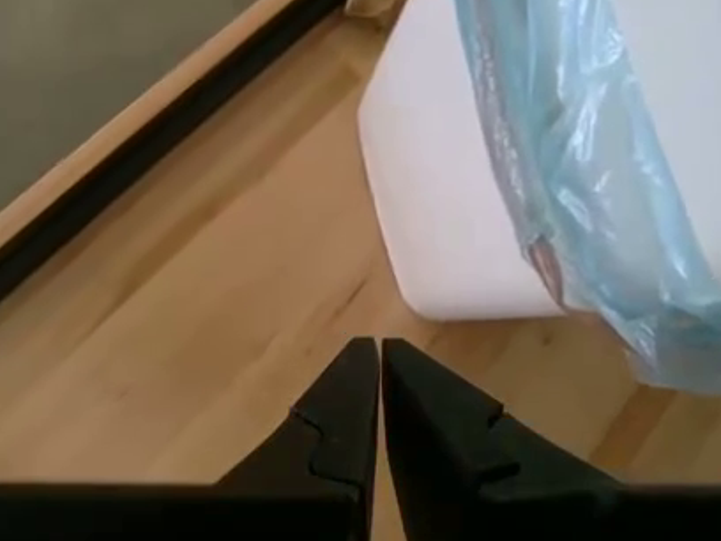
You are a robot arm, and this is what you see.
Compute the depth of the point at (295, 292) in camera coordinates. 400 mm.
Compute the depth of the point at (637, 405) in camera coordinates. 460 mm.
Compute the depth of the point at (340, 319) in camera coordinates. 406 mm.
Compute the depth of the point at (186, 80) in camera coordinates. 386 mm.
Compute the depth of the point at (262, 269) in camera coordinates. 396 mm.
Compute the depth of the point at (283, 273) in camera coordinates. 400 mm.
